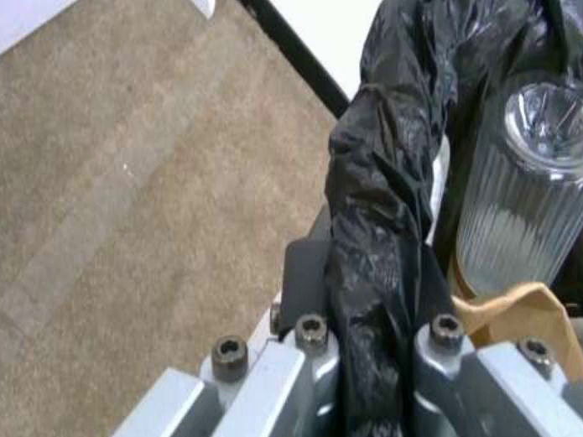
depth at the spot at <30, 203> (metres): 0.519
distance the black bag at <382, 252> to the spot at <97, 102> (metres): 0.617
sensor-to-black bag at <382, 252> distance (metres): 0.104
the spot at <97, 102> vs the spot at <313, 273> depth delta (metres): 0.510
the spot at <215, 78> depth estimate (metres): 0.784
